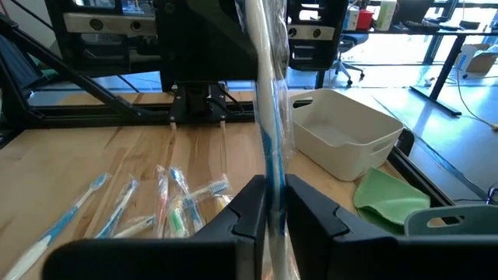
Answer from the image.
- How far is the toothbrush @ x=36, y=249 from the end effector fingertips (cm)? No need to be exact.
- 34 cm.
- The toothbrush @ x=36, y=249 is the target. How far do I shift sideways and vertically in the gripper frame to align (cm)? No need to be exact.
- 27 cm left, 17 cm down.
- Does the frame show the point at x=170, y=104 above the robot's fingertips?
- Yes.
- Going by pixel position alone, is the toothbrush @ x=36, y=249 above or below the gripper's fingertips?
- Below.
